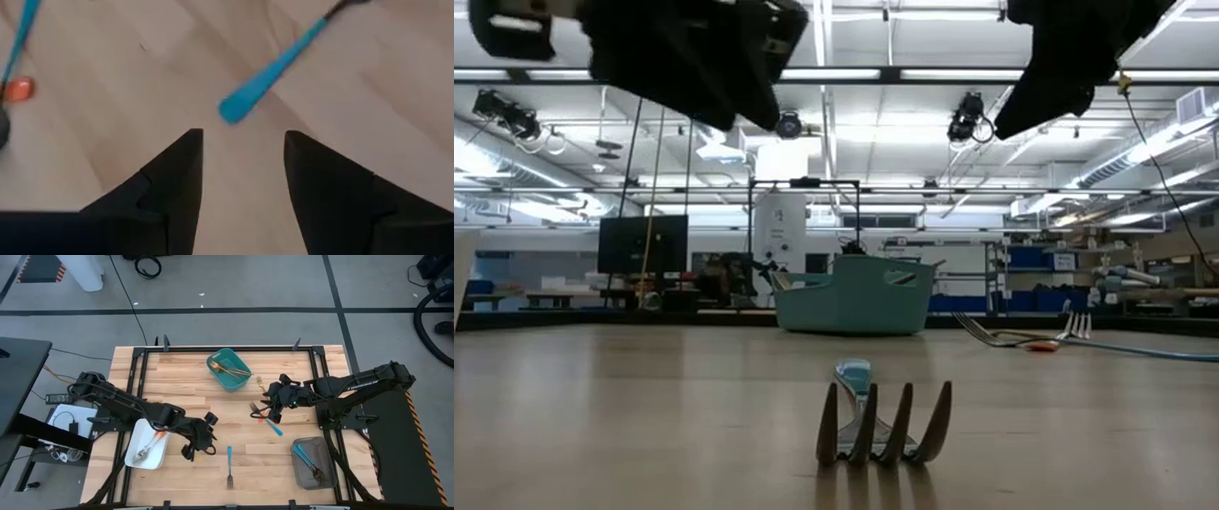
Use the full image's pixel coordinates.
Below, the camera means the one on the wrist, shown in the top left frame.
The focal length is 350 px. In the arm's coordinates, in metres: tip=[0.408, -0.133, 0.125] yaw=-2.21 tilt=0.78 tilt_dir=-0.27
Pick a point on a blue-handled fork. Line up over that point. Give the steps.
Blue-handled fork: pixel (318, 26)
Going straight down, the gripper lands at: (302, 185)
Error right in the picture ≈ 0.023 m
Error up in the picture ≈ 0.105 m
Picture right, in the arm's axes = (cos(yaw), sin(yaw)) = (cos(-2.21), sin(-2.21)) = (-0.597, -0.803)
Picture up, in the arm's axes = (-sin(yaw), cos(yaw)) = (0.803, -0.597)
Move = error right × picture right + error up × picture up = 0.023 × (-0.597, -0.803) + 0.105 × (0.803, -0.597) = (0.071, -0.081) m
New position = tip + move = (0.408, -0.133) + (0.071, -0.081) = (0.479, -0.214) m
Length of the move = √(0.071² + (-0.081)²) = 0.108 m
Lined up before moving (within 0.02 m)? 0.108 ≥ 0.02, so no
